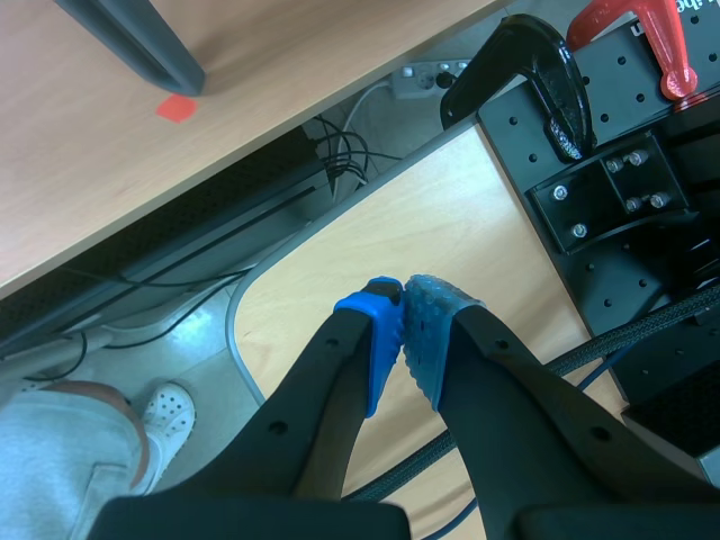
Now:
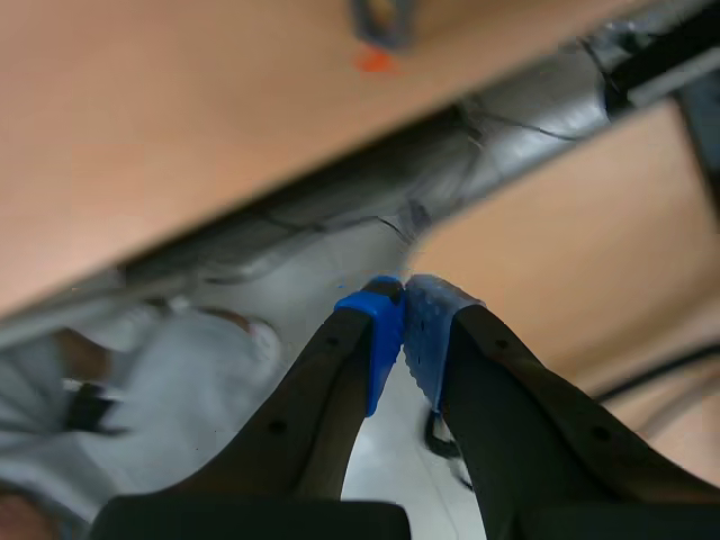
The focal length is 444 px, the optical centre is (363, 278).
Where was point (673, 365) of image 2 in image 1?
hidden
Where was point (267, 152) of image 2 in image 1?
[74, 212]
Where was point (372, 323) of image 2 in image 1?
on the gripper
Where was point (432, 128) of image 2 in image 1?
[290, 169]
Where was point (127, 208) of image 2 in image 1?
out of view
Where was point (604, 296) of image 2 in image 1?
hidden
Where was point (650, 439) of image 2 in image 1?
hidden
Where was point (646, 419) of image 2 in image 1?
hidden
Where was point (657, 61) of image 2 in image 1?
[473, 87]
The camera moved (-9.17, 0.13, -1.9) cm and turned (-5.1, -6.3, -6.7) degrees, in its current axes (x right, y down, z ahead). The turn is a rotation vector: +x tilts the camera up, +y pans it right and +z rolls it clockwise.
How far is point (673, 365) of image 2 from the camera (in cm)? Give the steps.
Same point in image 1: hidden, so can't triangulate
Estimated depth: about 31.8 cm
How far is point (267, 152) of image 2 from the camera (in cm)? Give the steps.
Same point in image 1: (74, 212)
Lens distortion: small
Without the rotation = (74, 212) rotated by (5.1, 6.3, 6.7) degrees = (145, 147)
Parallax in x = 145 - 267 = -122 px
Pixels from centre = 145 - 363 = -218 px
Depth = (focal length * move right - pixels from centre * move ahead) / parallax = (444 * (-9.17) - (-218) * (-1.9)) / (-122) = (-4071.48 - 414.2) / (-122) = -4485.68 / (-122) = 36.8 cm
